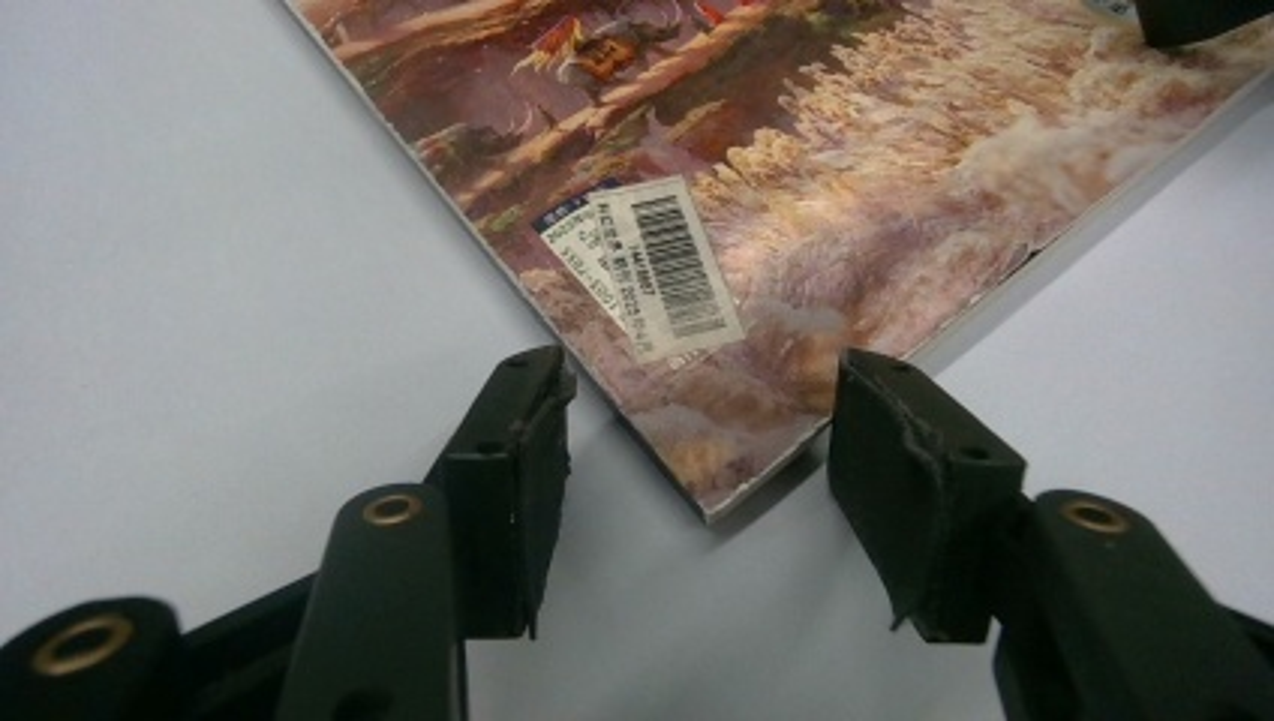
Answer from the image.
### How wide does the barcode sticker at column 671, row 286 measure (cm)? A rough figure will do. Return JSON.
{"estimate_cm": 2}

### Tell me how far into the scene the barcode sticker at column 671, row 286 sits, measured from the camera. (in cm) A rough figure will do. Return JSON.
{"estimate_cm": 12}

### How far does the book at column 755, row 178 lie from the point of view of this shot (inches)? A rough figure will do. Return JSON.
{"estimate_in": 5}

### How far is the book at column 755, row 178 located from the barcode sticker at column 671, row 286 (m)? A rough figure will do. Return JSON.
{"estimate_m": 0.03}

